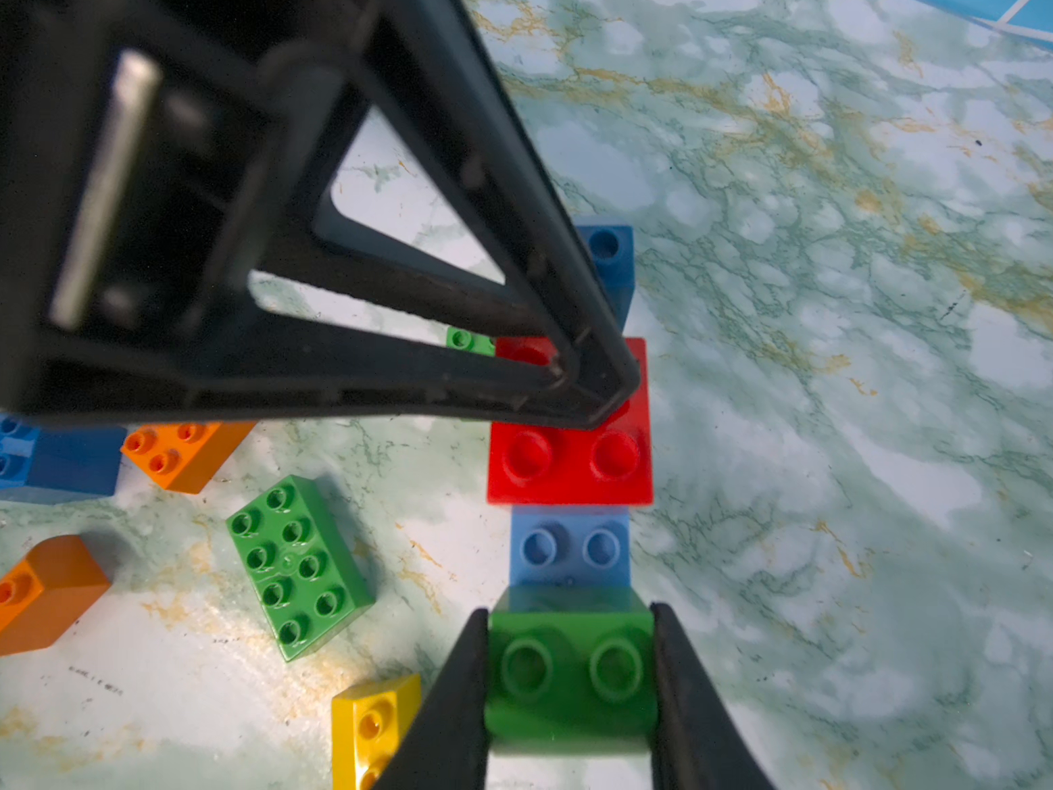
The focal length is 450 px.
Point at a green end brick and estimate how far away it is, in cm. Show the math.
Location: (312, 591)
Opposite edges: (262, 495), (333, 636)
Apparent size = √((333 − 262)² + (636 − 495)²) = 158 px
Actual size ≈ 6.2 cm
Depth = focal length × actual size ÷ apparent size = 450 × 6.2 ÷ 158 = 17.7 cm
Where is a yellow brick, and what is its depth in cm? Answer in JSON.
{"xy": [375, 709], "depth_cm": 15.9}
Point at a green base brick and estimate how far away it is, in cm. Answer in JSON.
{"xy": [574, 693], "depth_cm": 8.2}
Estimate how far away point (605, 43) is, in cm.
30.9
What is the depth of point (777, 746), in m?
0.179
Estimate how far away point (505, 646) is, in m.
0.083
